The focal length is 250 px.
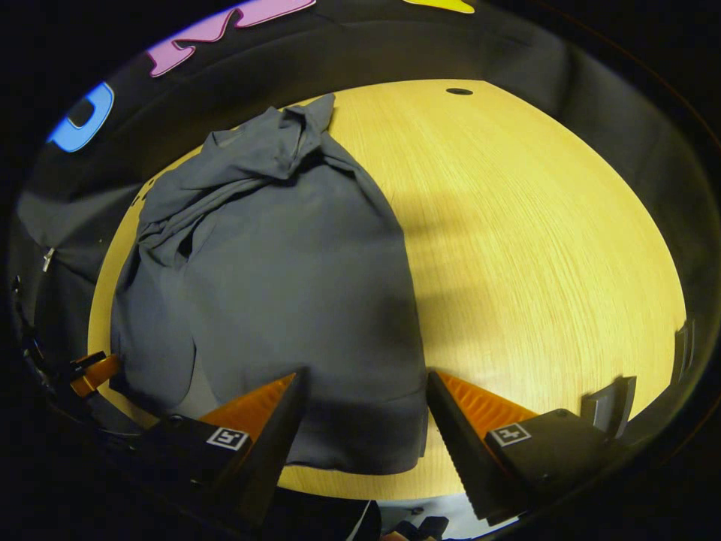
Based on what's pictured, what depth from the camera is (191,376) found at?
0.169 meters

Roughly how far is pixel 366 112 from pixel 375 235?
11.80 inches

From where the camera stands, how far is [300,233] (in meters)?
0.217

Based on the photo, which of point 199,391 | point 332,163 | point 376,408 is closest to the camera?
point 376,408

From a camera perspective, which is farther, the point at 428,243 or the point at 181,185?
the point at 181,185

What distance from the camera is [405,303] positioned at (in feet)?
0.538

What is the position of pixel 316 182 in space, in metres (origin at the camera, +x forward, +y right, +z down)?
(0.249, -0.049, -0.111)

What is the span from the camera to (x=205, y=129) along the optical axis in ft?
1.469

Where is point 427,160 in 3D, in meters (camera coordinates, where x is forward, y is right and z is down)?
(0.230, 0.073, -0.136)

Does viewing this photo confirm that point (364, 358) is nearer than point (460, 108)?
Yes

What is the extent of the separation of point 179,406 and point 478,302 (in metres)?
0.294

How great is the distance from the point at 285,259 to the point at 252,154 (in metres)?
0.170

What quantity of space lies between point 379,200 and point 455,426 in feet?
0.659

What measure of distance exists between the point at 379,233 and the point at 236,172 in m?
0.205

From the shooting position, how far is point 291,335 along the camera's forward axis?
169mm

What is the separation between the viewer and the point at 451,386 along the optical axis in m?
0.114

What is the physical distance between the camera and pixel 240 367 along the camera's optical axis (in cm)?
16.2

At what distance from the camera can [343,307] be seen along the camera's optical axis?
0.172 m

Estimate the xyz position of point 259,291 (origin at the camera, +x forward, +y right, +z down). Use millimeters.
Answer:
(193, -87, 20)

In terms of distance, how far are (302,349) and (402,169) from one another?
0.709 feet

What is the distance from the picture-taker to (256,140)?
26.8 cm

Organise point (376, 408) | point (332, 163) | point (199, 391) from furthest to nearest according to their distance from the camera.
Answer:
point (332, 163) > point (199, 391) > point (376, 408)

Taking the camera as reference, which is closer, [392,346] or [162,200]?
[392,346]
